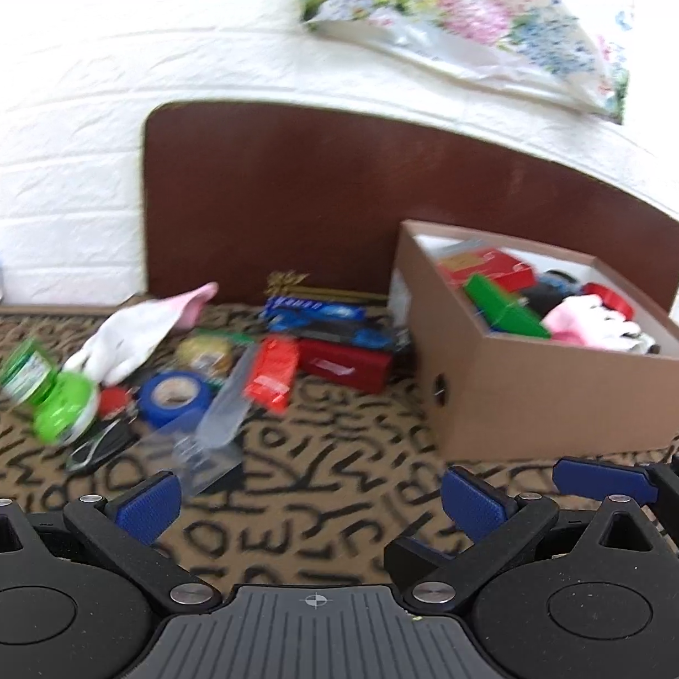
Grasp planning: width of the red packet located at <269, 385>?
3.7 cm

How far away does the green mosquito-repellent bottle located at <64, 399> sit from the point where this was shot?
26.3 cm

